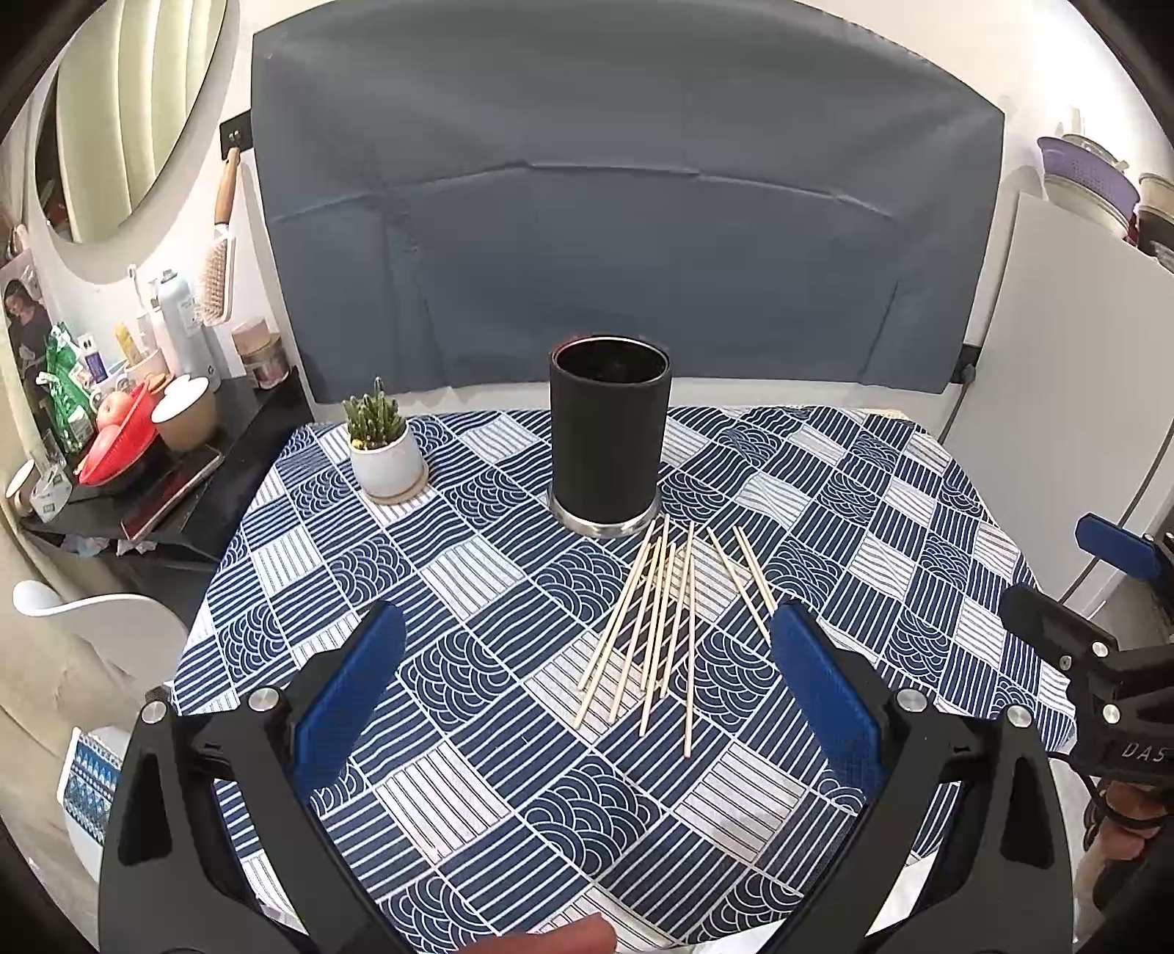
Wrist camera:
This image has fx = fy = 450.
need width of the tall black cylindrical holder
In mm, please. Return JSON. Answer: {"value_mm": 100}
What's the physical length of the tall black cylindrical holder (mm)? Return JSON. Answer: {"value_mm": 196}
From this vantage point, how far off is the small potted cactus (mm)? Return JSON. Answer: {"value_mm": 429}
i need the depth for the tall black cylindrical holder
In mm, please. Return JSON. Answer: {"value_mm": 346}
